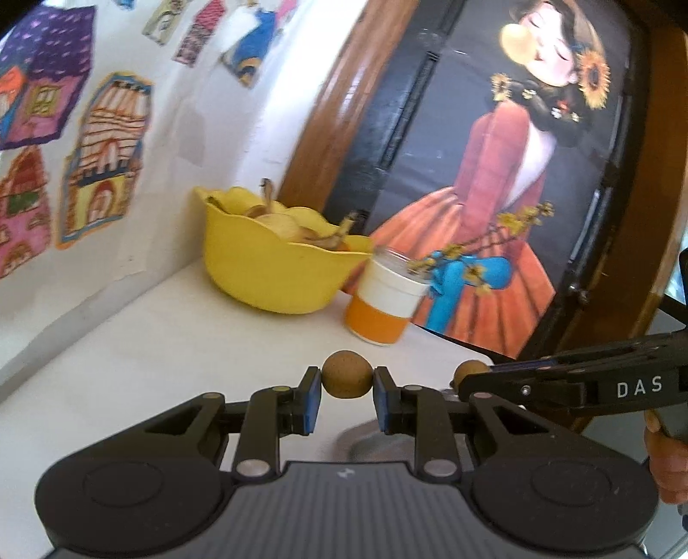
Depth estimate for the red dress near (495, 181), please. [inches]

26.3 inches.

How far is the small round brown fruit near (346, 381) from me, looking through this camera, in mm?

148 millimetres.

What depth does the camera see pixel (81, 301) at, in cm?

15.9 centimetres.

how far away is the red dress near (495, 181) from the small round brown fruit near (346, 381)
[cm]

70.6 centimetres.

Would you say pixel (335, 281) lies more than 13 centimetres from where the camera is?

Yes.

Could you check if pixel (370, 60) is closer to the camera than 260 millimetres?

No.

